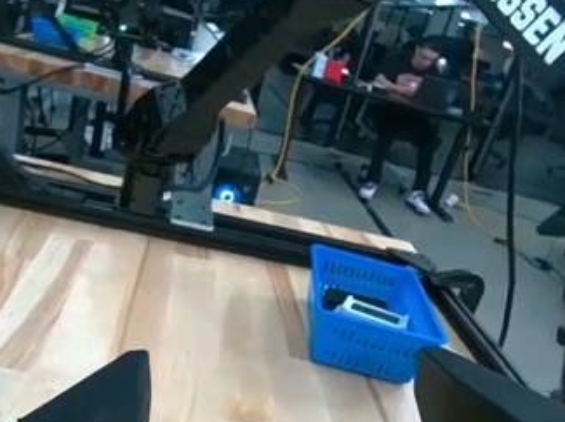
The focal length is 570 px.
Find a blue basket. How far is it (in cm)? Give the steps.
Pixel: (357, 346)
Edge pixels: (309, 301), (446, 336)
Size in pixels = √((446 − 309)² + (336 − 301)²) = 141 px
True size ≈ 11.9 cm
Distance from the camera = focal length × true size ÷ size in pixels = 570 × 11.9 ÷ 141 = 48.1 cm
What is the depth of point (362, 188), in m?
4.33
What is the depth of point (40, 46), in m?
1.63
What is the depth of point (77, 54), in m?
1.61
